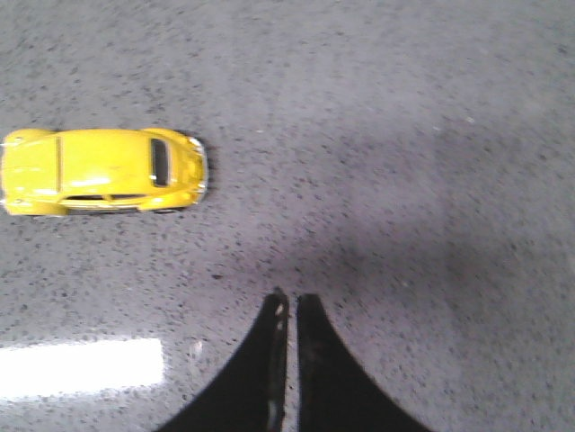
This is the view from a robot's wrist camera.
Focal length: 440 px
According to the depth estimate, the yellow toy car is 0.235 metres from the camera.
